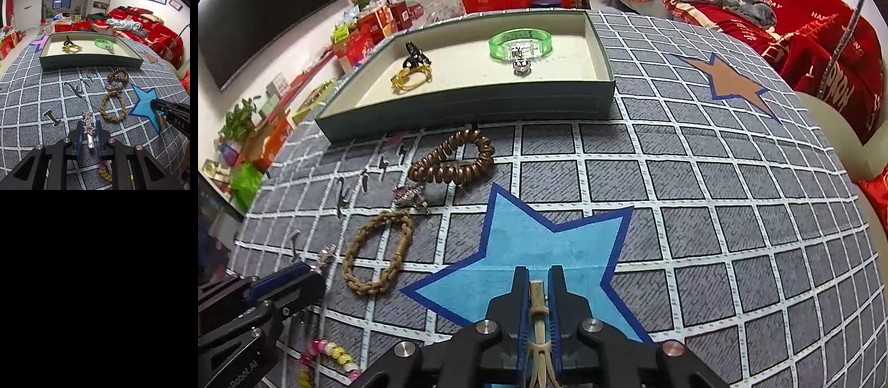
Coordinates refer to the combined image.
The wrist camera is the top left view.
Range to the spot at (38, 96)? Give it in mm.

Approximately 141mm

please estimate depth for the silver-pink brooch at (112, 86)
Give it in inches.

Approximately 7.0in

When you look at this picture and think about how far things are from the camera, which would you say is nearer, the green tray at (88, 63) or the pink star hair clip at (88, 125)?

The pink star hair clip

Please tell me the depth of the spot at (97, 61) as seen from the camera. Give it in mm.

Approximately 209mm

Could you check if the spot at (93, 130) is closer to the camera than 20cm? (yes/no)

Yes

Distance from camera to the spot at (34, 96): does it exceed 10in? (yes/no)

No

